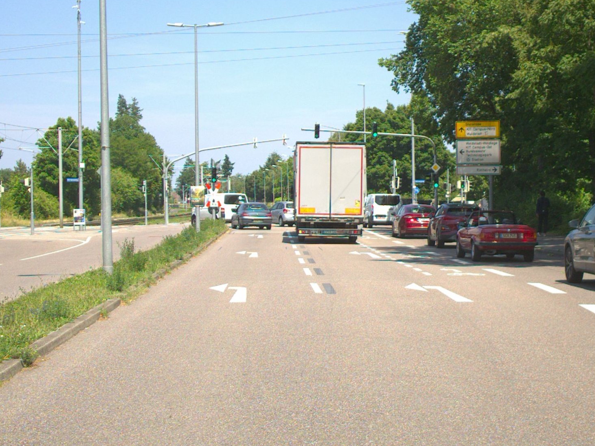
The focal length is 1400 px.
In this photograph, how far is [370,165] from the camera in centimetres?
5108

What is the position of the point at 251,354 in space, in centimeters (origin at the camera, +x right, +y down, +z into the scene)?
(-46, 129, 1384)

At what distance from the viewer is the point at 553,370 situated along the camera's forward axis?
12.4 metres

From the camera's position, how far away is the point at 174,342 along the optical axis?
1505 centimetres

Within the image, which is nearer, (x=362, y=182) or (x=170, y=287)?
(x=170, y=287)

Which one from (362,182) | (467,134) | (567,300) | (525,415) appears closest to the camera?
(525,415)

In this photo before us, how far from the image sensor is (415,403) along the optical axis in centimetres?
1039

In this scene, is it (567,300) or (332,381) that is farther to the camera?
(567,300)

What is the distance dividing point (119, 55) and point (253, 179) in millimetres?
46941

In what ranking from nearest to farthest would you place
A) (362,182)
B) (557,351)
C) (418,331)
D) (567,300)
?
(557,351) → (418,331) → (567,300) → (362,182)

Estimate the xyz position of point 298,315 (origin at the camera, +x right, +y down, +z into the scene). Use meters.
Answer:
(0.01, 1.22, 18.57)

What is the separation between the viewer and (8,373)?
11.6 meters

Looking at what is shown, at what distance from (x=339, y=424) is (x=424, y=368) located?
3.26m

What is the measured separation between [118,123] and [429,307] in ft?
27.6

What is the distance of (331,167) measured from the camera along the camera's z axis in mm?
51066

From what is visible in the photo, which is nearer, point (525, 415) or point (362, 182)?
point (525, 415)

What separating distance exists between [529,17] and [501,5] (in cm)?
423

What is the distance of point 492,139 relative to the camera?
71343 mm

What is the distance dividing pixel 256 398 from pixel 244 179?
6228 centimetres

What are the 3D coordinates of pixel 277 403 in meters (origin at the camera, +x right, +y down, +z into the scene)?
(-0.15, 1.35, 10.46)

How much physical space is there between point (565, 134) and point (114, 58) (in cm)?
3914

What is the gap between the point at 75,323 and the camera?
16144 millimetres

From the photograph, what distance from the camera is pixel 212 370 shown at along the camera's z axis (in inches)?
494
